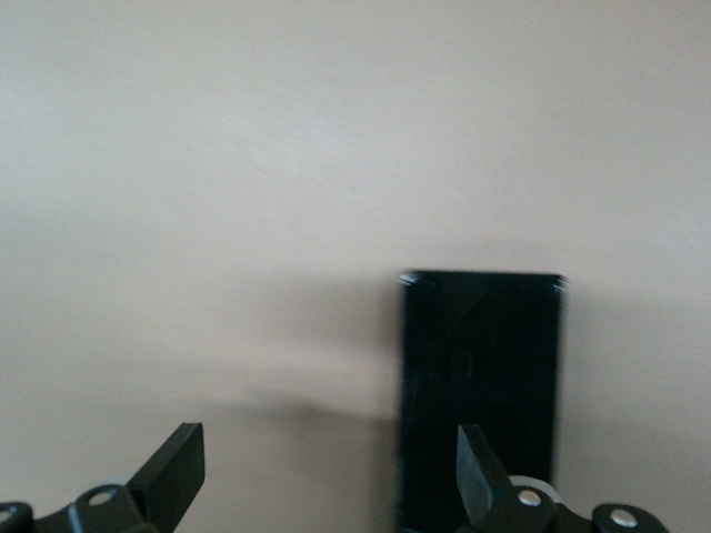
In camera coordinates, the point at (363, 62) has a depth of 18.7 cm.
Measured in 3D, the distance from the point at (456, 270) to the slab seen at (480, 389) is 5.2 cm.
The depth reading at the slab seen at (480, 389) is 17.5 cm.
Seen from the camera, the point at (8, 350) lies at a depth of 21.7 cm.
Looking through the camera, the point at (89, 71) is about 19.8 cm away.
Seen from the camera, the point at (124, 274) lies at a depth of 20.7 cm.
